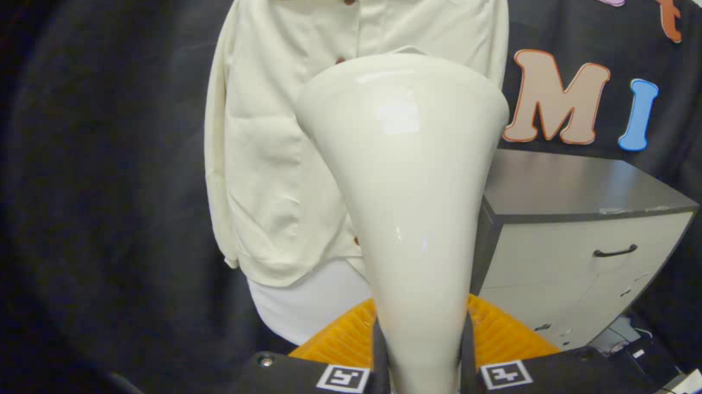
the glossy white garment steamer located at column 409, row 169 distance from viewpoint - 9.7 centimetres.
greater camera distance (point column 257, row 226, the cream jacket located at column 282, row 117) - Point column 257, row 226.
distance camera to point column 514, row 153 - 50.7 centimetres.
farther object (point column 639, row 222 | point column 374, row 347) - Point column 639, row 222.
